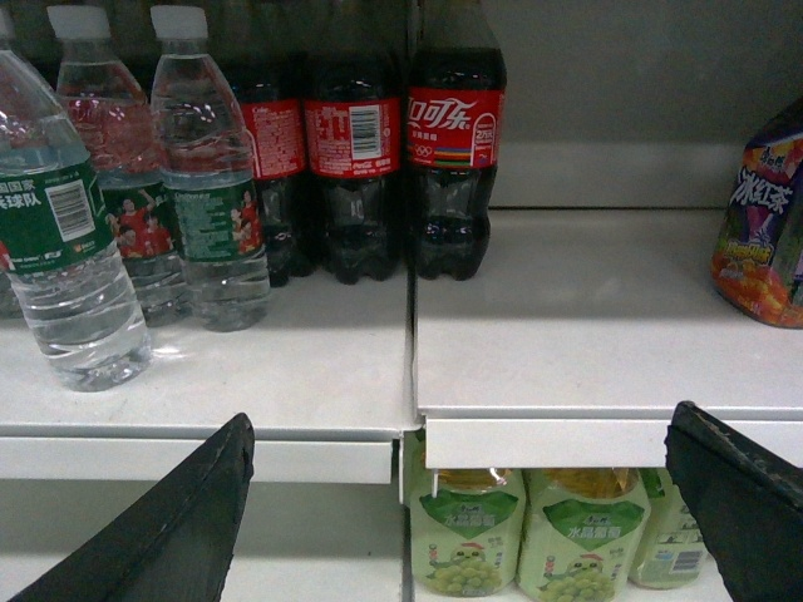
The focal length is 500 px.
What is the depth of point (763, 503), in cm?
7.4
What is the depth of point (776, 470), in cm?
7.6
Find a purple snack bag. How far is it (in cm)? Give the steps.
Location: (765, 226)
Edge pixels: (756, 134), (756, 320)
Apparent size = 320 - 134 = 186 px
True size ≈ 14.2 cm
Depth = focal length · true size / apparent size = 500 · 14.2 / 186 = 38.2 cm
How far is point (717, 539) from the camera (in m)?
0.086
